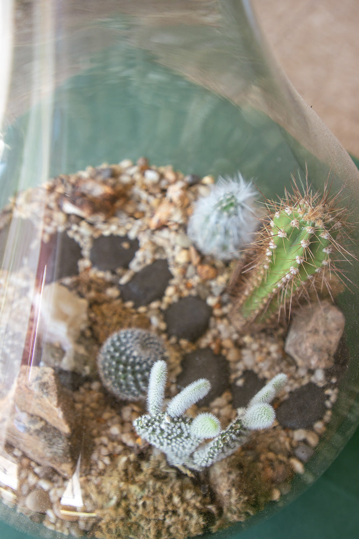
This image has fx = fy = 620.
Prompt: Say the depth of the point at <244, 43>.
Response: 0.322 meters

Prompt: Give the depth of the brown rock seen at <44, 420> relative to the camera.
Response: 0.272 meters

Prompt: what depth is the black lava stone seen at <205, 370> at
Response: 0.308 meters

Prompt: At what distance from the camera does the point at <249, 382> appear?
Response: 0.307 meters

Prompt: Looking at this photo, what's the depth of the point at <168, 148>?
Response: 0.391 meters

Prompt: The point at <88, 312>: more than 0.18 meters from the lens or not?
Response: yes

